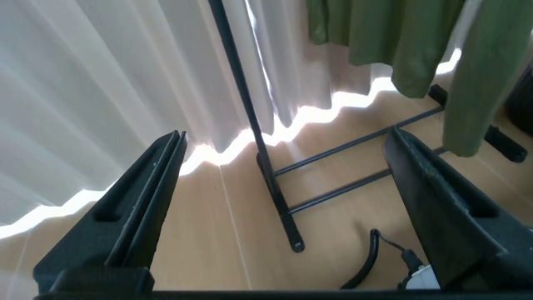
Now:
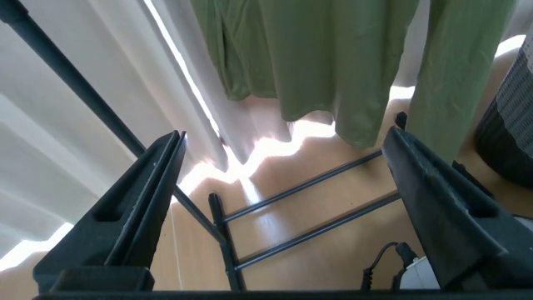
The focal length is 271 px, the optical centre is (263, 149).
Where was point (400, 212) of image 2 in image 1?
hidden
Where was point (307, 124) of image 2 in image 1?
[345, 95]
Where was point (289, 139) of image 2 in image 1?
[329, 106]
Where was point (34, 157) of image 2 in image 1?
[113, 103]
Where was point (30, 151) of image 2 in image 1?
[111, 97]
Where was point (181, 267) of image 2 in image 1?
[234, 214]
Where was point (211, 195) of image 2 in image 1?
[257, 154]
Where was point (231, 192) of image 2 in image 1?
[276, 152]
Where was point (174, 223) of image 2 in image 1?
[223, 179]
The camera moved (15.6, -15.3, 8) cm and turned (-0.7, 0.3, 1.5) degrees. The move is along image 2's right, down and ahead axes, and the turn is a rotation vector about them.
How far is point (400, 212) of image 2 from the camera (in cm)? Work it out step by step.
In image 1: hidden, so can't triangulate
Depth by eye ≈ 78.4 cm
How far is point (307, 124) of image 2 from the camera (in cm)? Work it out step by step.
In image 1: (345, 95)
Lens distortion: small
Without the rotation = (345, 95) rotated by (0.7, -0.3, -1.5) degrees = (342, 90)
Shift in x = 342 - 307 = 35 px
Pixels from centre = 342 - 263 = 79 px
Depth = (focal length × move right - pixels from centre × move ahead) / shift = (271 × 15.6 - 79 × 8) / 35 = (4227.6 - 632) / 35 = 3595.6 / 35 = 102.7 cm
